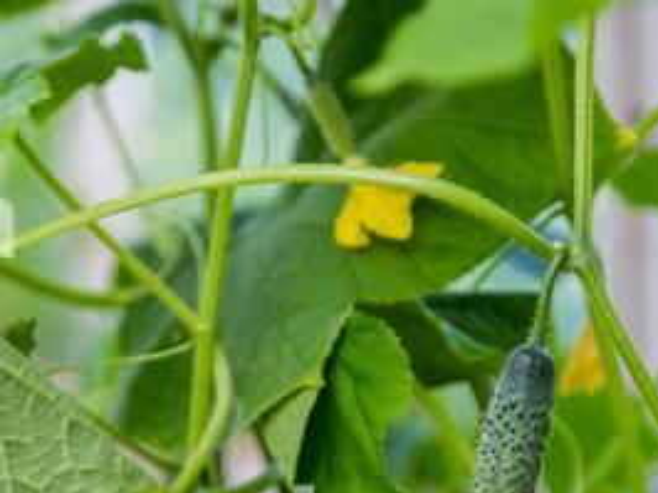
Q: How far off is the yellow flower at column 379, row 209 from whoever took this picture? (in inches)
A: Around 30.6 in.
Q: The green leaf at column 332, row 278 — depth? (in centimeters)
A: Around 79.8 cm.
